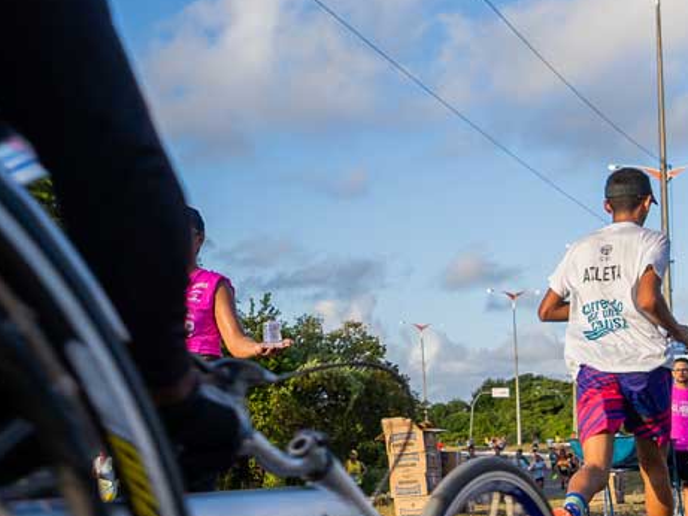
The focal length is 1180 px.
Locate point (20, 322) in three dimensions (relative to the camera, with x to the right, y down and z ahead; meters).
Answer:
(-0.31, 0.06, 1.11)

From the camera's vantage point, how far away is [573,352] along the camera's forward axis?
608cm

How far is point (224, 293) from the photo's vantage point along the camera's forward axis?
5176 mm

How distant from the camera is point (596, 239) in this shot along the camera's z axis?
6.18 m

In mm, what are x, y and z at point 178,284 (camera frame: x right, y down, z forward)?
(-212, 34, 1488)

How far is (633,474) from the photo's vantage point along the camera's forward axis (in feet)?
77.5

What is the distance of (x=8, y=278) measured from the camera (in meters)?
1.11

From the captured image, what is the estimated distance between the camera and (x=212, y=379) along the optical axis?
1.90 metres

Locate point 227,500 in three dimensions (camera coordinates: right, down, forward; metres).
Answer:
(-0.17, 0.35, 1.69)

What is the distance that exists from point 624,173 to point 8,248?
5523 mm

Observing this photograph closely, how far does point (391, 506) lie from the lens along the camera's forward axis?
16.1 metres

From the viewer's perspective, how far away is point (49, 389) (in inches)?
42.3

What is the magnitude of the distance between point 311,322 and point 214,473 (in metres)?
25.8

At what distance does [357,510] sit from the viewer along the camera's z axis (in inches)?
81.2
